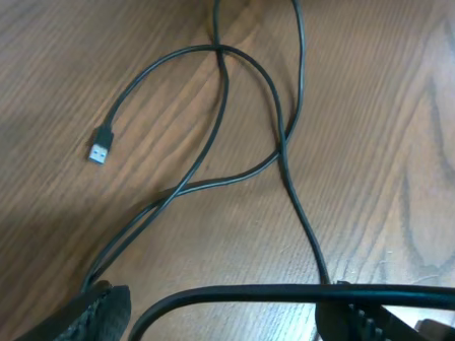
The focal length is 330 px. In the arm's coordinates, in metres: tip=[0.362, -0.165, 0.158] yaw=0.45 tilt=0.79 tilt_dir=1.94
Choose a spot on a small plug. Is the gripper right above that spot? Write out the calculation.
Small plug: at (103, 142)
Where the gripper would land: (206, 297)
Gap right in the image ≈ -0.088 m
Gap up in the image ≈ 0.119 m
Image right, in the arm's axes = (cos(yaw), sin(yaw)) = (cos(0.45), sin(0.45)) = (0.900, 0.435)
Image up, in the arm's axes = (-sin(yaw), cos(yaw)) = (-0.435, 0.900)
Move = gap right * image right + gap up * image up = -0.088 * (0.900, 0.435) + 0.119 * (-0.435, 0.900) = (-0.131, 0.069) m
New position = tip + move = (0.362, -0.165) + (-0.131, 0.069) = (0.231, -0.096) m
Distance to move = sqrt((-0.131)^2 + 0.069^2) = 0.148 m
Lined up (within 0.02 m)? 0.148 >= 0.02, so no
